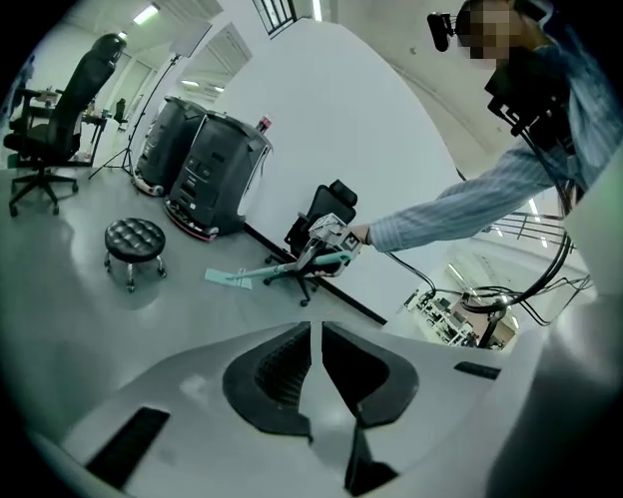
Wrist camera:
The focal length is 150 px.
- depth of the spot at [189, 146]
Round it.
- About 113 cm.
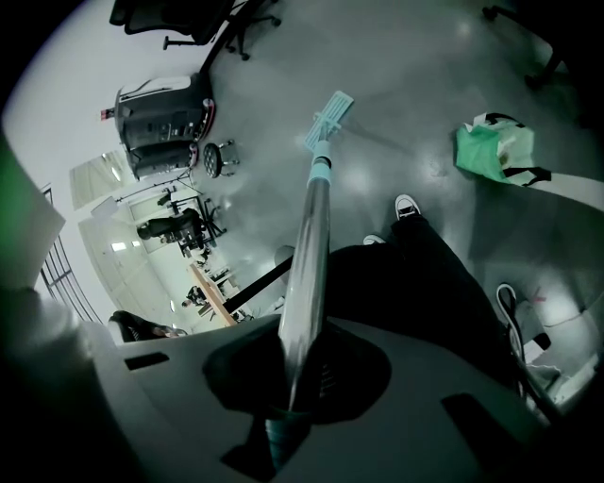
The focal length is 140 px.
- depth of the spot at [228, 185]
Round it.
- About 149 cm.
